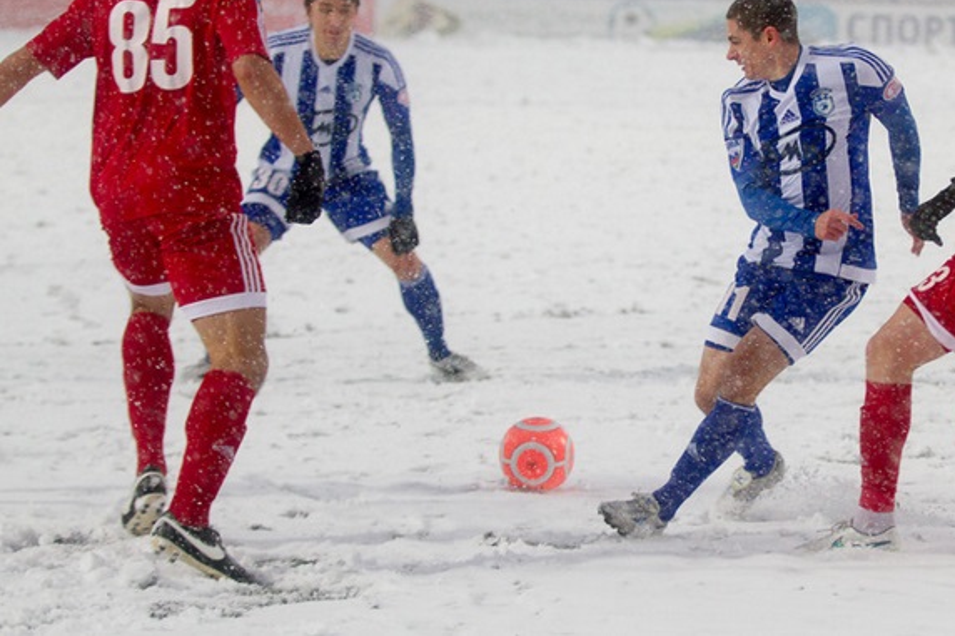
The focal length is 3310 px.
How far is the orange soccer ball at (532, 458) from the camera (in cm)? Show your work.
Edges: (499, 454), (574, 454)
Physical size ~ 22.0 cm
Size in the image = 574 - 499 = 75 px
Depth = focal length * physical size / size in the image = 3310 * 22.0 / 75 = 970.9 cm
